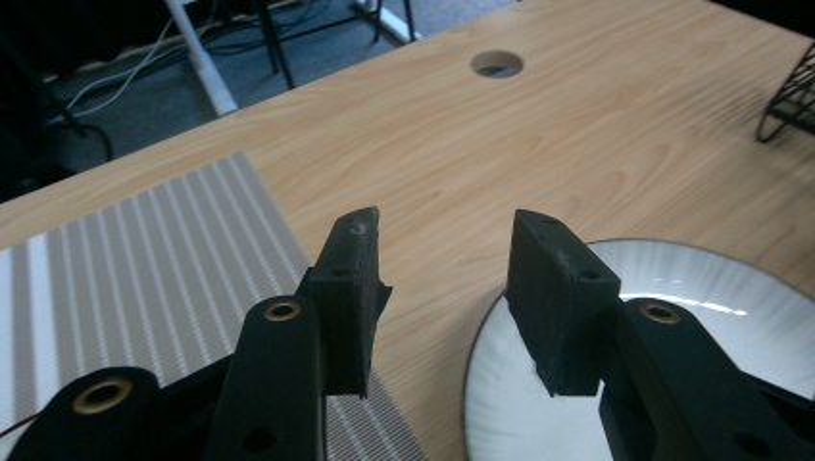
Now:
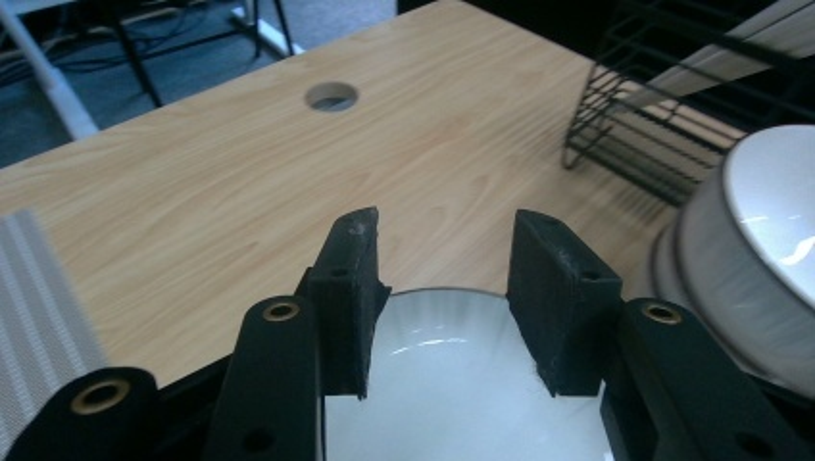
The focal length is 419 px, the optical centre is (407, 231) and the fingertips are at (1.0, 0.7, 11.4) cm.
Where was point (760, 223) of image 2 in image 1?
out of view
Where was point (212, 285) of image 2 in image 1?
[404, 225]
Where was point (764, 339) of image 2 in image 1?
out of view
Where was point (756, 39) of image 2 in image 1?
out of view
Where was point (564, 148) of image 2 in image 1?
[760, 120]
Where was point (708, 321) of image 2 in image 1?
out of view
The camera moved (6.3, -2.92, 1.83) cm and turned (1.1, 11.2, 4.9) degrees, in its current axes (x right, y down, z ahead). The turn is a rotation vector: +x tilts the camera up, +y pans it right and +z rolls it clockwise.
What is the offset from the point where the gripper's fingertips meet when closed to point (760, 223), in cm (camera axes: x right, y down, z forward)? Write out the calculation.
Same point in image 1: out of view, so can't triangulate
Depth by eye ~ 13.8 cm
Right of the camera ~ 11.8 cm
Down from the camera ~ -0.3 cm
From the fingertips = (right, down, depth) - fingertips = (11.8, -0.3, 13.8) - (1.0, 0.7, 11.4) = (10.8, -1.0, 2.4) cm
Between the fingers? no
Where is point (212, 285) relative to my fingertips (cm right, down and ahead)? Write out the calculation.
Same point in image 1: (404, 225)
Lens distortion: small
With the camera's turn undone = (404, 225) rotated by (-1.1, -11.2, -4.9) degrees = (321, 237)
Shift in x = 321 - 212 = 109 px
Pixels from centre = 321 - 407 = -86 px
Depth = (focal length * move right - pixels from centre * move ahead) / shift = (419 * 6.3 - (-86) * 1.83) / 109 = (2639.7 - (-157.38)) / 109 = 2797.08 / 109 = 25.7 cm
Right of the camera = (x - centre x) * depth / focal length = (212 - 407) * 25.7 / 419 = -12.0 cm
Down from the camera = (y - centre y) * depth / focal length = (285 - 231) * 25.7 / 419 = 3.3 cm
From the fingertips = (right, down, depth) - fingertips = (-12.0, 3.3, 25.7) - (1.0, 0.7, 11.4) = (-13.0, 2.6, 14.3) cm
Between the fingers? no
